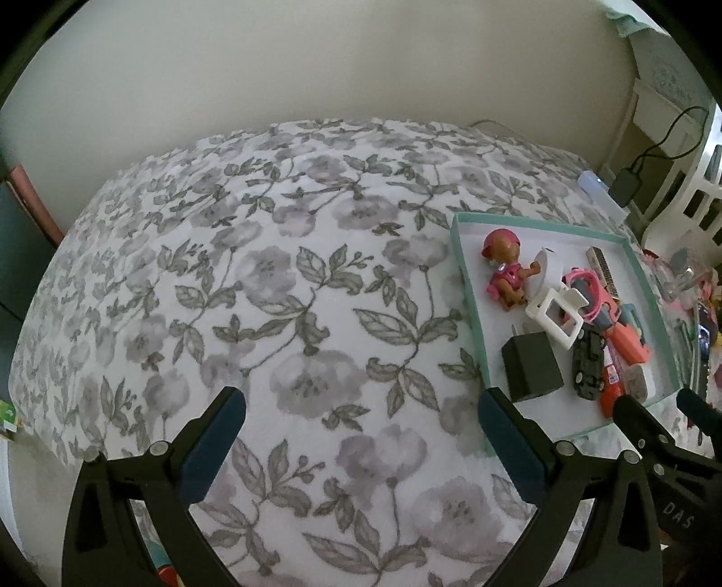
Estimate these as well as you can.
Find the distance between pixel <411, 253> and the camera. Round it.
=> About 28 centimetres.
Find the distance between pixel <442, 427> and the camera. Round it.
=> About 19 centimetres.
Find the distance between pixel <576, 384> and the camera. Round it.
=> About 18 centimetres.
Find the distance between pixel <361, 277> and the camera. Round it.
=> About 26 centimetres.
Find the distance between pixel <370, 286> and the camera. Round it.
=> About 26 centimetres.
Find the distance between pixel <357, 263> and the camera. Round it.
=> About 27 centimetres.
